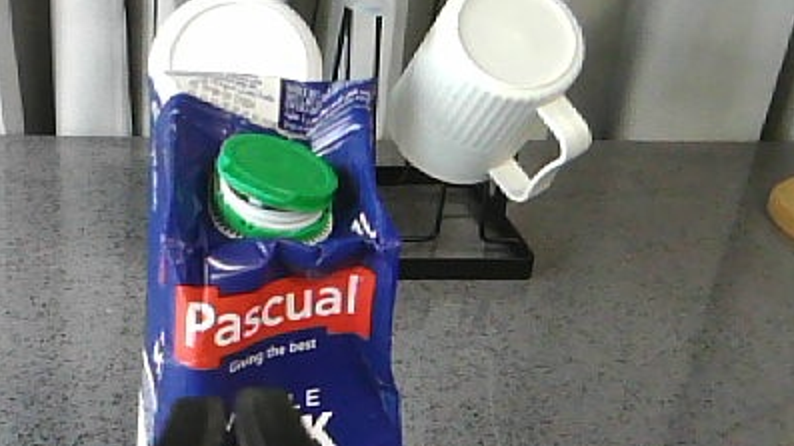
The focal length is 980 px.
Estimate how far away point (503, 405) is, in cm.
46.9
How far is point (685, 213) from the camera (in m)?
0.664
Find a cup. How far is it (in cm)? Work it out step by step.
Position in the image: (499, 57)
Edge pixels: (450, 181), (561, 3)
Size in pixels = √((561 - 450)² + (181 - 3)²) = 210 px
Real size ≈ 11.4 cm
Distance from the camera = focal length · real size / size in pixels = 980 · 11.4 / 210 = 53.2 cm
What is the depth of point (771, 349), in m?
0.526
